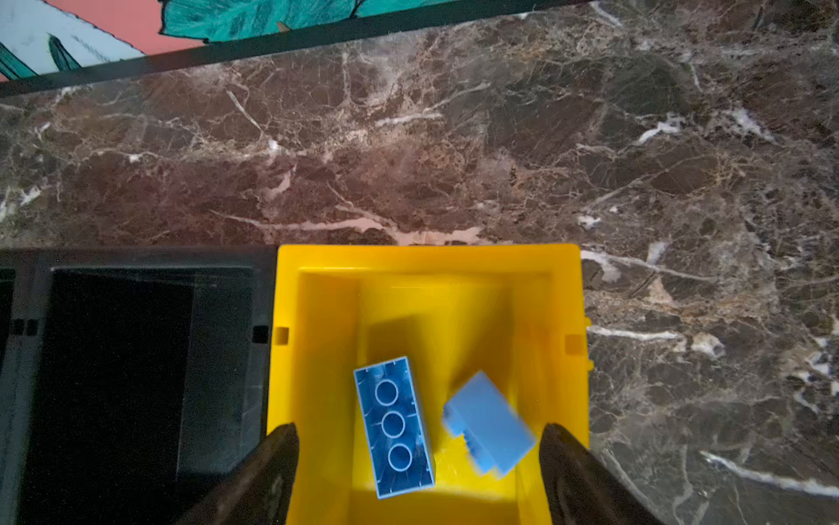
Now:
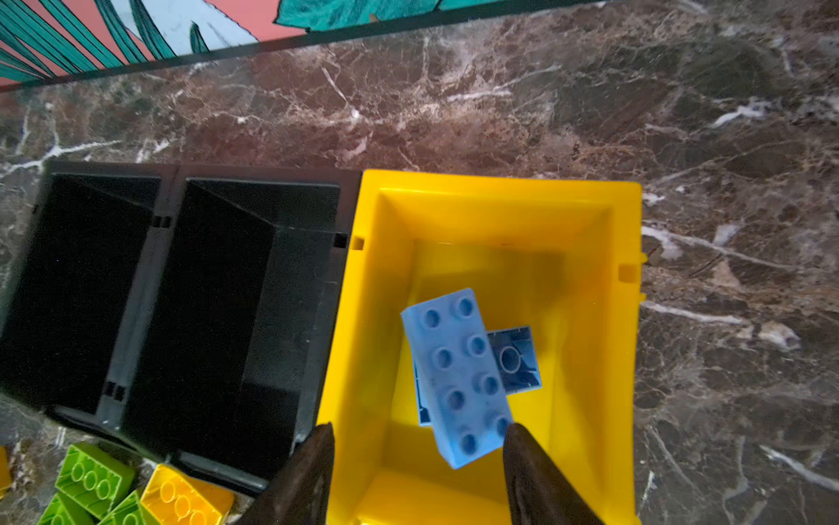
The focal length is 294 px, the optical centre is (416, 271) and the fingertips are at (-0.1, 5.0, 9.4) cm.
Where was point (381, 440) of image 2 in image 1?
[346, 515]
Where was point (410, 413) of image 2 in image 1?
[371, 480]
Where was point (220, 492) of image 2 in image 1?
out of view
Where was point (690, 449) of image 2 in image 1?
[642, 465]
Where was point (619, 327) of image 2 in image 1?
[570, 398]
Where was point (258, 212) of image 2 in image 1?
[165, 279]
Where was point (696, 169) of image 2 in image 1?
[626, 189]
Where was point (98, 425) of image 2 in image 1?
out of view
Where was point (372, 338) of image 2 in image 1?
[319, 414]
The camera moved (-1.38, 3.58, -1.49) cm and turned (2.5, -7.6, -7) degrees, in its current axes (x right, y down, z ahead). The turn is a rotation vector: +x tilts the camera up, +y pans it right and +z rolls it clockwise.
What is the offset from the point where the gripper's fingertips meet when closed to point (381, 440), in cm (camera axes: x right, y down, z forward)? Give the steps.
Match in image 1: (346, 515)
Lens distortion: small
Without the rotation = (346, 515) rotated by (-2.5, 7.6, 7) degrees = (354, 522)
Parallax in y = 522 - 440 = 82 px
Pixels from centre = 522 - 271 = 251 px
Depth = (focal length · move down - pixels from centre · move ahead) / parallax = (294 · 3.58 - 251 · (-1.49)) / 82 = (1052.52 - (-373.99)) / 82 = 1426.51 / 82 = 17.4 cm
Right of the camera ≈ -2.1 cm
Down from the camera ≈ 9.4 cm
Offset = (right, down, depth) - fingertips = (-2.1, 9.4, 17.4) - (-0.1, 5.0, 9.4) = (-2.0, 4.4, 8.0) cm
Is that point where the fingertips would close? no
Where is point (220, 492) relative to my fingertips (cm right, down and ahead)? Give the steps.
Match in image 1: out of view, so can't triangulate
Estimated depth ≈ 20.3 cm
Right of the camera ≈ -13.6 cm
Down from the camera ≈ 14.3 cm
Offset = (right, down, depth) - fingertips = (-13.6, 14.3, 20.3) - (-0.1, 5.0, 9.4) = (-13.5, 9.3, 10.9) cm
Is that point where the fingertips would close? no
